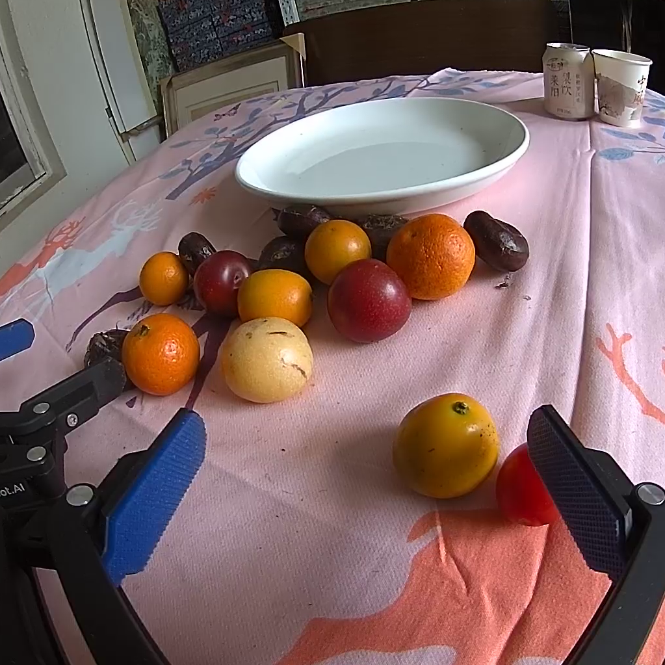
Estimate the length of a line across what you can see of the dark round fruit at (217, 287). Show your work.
True size ≈ 3.8 cm
Endpoints: (210, 312), (230, 250)
Size in the image = sqrt((230 - 210)^2 + (312 - 250)^2) = 65 px
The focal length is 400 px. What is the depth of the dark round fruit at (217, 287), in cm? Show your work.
Distance from the camera = focal length * true size / size in the image = 400 * 3.8 / 65 = 23.4 cm
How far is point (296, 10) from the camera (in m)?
1.12
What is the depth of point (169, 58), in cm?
136.0
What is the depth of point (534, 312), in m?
0.19
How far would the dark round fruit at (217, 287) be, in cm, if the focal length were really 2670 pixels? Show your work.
Distance from the camera = focal length * true size / size in the image = 2670 * 3.8 / 65 = 156.1 cm
